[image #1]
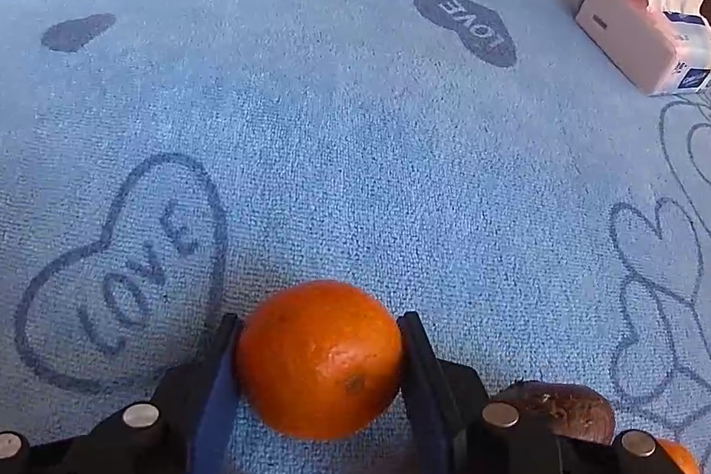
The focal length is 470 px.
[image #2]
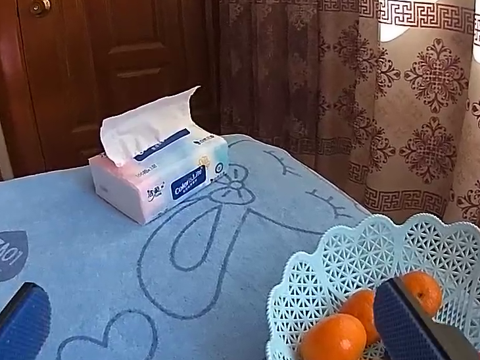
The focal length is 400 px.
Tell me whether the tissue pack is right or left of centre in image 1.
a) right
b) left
a

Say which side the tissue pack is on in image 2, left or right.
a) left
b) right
a

